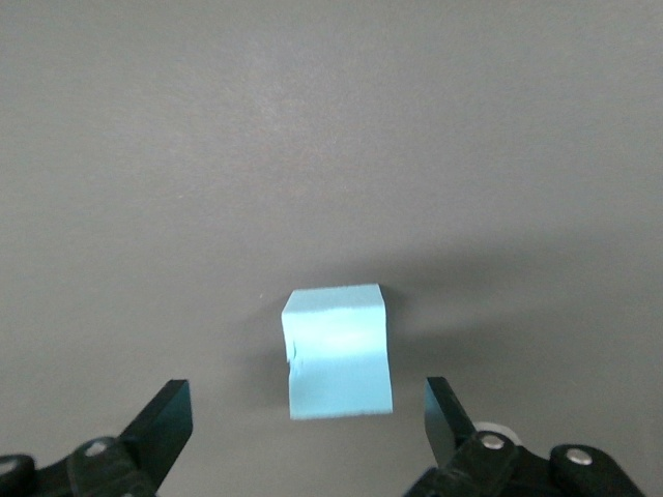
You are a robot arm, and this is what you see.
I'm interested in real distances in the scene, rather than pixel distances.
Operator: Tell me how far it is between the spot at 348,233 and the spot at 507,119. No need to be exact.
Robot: 5 in
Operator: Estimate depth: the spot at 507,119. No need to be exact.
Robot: 10 in
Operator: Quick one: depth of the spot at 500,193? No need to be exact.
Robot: 10 in
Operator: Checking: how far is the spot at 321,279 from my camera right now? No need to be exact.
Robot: 11 in
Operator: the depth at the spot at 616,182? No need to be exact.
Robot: 10 in
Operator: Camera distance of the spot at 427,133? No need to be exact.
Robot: 10 in
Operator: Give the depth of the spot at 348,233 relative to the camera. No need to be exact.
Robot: 11 in
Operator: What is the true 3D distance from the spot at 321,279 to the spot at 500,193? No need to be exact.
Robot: 5 in
